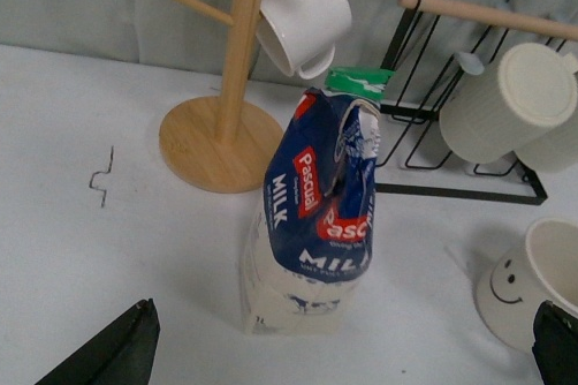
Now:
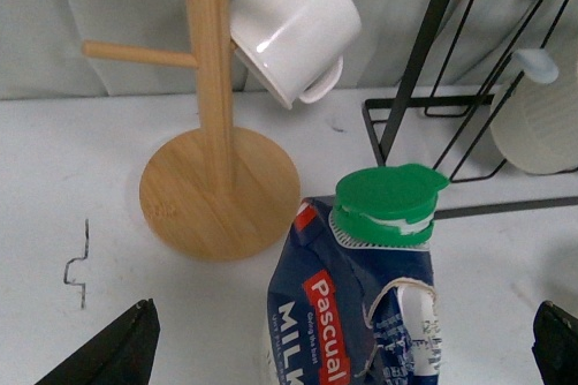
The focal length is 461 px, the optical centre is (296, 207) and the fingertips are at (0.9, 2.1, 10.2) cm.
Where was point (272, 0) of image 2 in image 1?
out of view
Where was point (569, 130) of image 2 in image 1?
[491, 117]
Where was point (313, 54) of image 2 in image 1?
[316, 34]
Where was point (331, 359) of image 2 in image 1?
[308, 198]
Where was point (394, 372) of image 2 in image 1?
[352, 151]
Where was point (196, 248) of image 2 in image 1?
[200, 176]
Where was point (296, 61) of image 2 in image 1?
[303, 37]
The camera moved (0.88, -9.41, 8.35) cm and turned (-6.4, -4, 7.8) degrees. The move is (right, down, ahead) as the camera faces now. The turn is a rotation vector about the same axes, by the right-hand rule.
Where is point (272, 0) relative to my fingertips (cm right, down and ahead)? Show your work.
In image 1: out of view, so can't triangulate
Estimated depth: about 25.7 cm
Right of the camera = (x - centre x) * depth / focal length = (272 - 296) * 25.7 / 461 = -1.3 cm
Down from the camera = (y - centre y) * depth / focal length = (0 - 207) * 25.7 / 461 = -11.5 cm
Offset = (right, down, depth) - fingertips = (-1.3, -11.5, 25.7) - (0.9, 2.1, 10.2) = (-2.2, -13.6, 15.5) cm
Between the fingers? no
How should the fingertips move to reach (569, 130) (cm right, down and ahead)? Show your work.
In image 1: (491, 117)
Lens distortion: small
With the camera's turn undone = (491, 117) rotated by (6.4, 4, -7.8) degrees = (518, 28)
Shift in y = 28 - 130 = -102 px
Pixels from centre = 28 - 207 = -179 px
Depth = (focal length * move down - pixels from centre * move ahead) / shift = (461 * (-9.41) - (-179) * 8.35) / (-102) = (-4338.01 - (-1494.65)) / (-102) = -2843.36 / (-102) = 27.9 cm
Right of the camera: about 16.7 cm
Down from the camera: about -4.7 cm
Offset = (right, down, depth) - fingertips = (16.7, -4.7, 27.9) - (0.9, 2.1, 10.2) = (15.8, -6.8, 17.7) cm
Between the fingers? no
